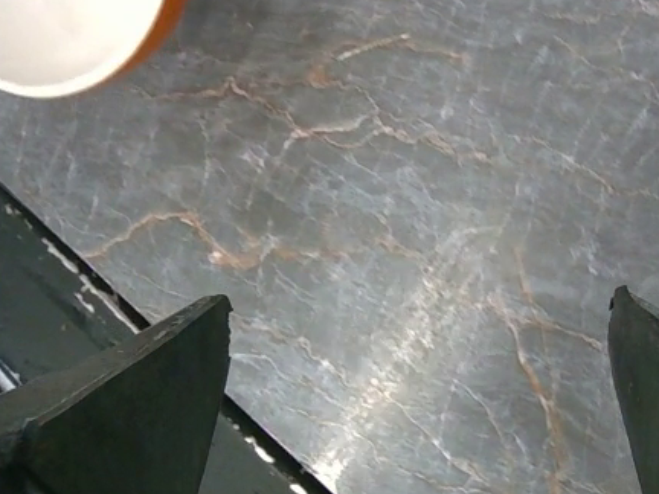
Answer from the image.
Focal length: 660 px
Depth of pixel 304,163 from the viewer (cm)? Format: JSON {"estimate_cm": 29.2}
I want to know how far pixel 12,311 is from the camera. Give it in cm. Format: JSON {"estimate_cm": 35.0}
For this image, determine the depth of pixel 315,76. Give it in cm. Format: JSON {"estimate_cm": 29.8}
